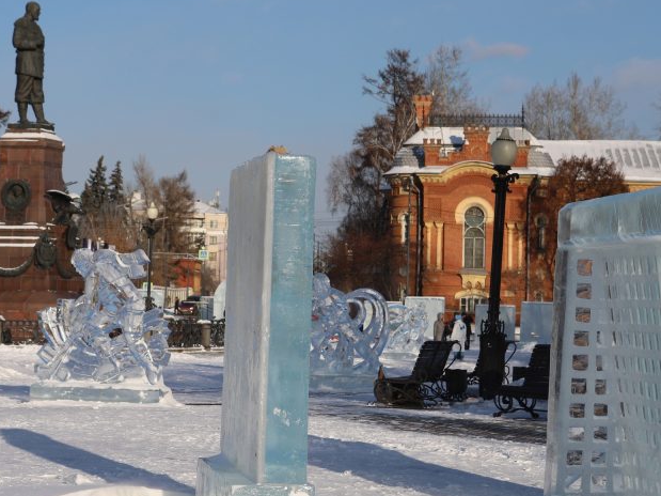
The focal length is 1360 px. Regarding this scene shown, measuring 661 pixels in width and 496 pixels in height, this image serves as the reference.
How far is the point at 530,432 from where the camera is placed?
1556cm

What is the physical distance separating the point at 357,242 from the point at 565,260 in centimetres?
5311

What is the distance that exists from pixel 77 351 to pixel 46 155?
1515cm

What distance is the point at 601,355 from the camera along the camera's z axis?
31.0 feet

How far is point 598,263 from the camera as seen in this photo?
948 cm

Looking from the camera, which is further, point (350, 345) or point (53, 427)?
point (350, 345)

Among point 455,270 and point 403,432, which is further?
point 455,270

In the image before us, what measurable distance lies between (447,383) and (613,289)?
34.8 feet

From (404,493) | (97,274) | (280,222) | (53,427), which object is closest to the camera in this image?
(280,222)

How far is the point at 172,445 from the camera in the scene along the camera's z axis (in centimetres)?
1271

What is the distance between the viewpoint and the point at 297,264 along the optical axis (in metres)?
7.89

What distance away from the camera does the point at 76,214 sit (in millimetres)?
32474

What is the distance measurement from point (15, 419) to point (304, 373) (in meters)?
7.65

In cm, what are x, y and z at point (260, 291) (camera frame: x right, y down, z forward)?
(-41, 25, 795)

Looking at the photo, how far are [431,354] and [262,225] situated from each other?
12.1 meters

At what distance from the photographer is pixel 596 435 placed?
10125 millimetres

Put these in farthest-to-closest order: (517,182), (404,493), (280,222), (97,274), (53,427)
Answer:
(517,182) → (97,274) → (53,427) → (404,493) → (280,222)

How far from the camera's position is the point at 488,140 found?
6338 cm

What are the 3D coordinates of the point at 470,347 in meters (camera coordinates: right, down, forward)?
(4.07, 2.91, 39.94)

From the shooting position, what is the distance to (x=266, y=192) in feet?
25.7

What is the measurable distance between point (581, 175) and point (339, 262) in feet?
38.9

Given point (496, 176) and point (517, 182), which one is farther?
point (517, 182)

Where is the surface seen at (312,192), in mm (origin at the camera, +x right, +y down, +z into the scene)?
(-105, -318, 7872)
